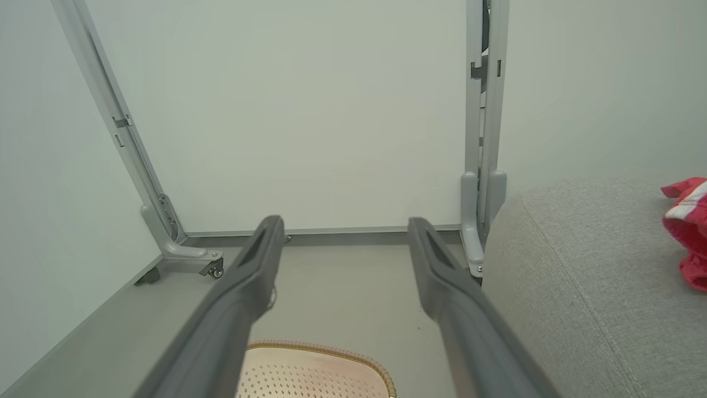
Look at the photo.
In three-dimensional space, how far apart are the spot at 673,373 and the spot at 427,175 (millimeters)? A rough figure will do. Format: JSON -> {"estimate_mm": 645}
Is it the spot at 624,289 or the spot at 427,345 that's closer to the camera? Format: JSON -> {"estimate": "spot at 624,289"}
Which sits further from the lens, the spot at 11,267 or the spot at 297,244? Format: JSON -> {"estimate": "spot at 297,244"}
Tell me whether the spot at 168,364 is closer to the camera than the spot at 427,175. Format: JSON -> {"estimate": true}
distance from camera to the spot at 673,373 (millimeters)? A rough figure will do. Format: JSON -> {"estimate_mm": 223}
